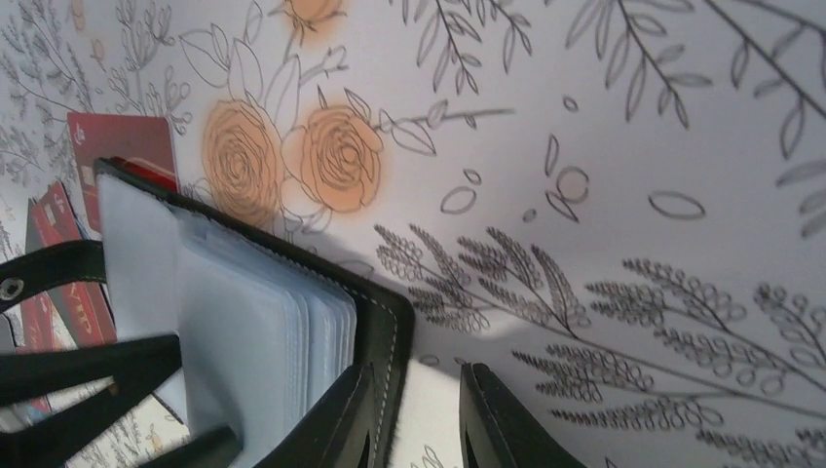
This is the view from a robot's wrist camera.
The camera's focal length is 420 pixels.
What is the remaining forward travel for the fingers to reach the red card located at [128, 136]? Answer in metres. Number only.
0.086

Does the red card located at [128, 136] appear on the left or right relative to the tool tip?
left

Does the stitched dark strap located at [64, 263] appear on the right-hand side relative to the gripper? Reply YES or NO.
NO

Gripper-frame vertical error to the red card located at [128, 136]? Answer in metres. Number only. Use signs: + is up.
0.038

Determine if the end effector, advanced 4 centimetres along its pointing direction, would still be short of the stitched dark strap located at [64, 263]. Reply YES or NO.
YES

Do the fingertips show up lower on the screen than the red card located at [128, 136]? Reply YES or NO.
YES

